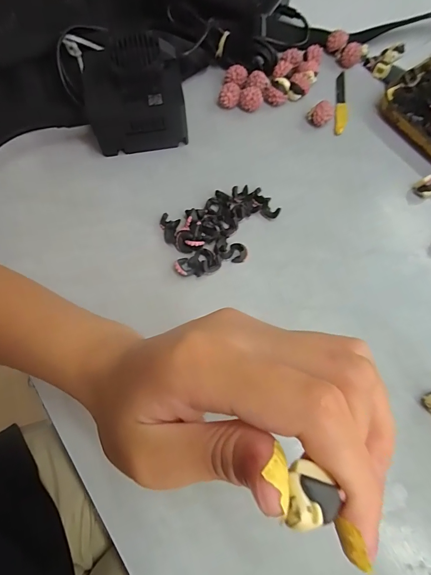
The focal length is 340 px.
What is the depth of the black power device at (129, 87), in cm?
28.7
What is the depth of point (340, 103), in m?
0.319
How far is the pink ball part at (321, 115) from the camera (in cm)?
30.6
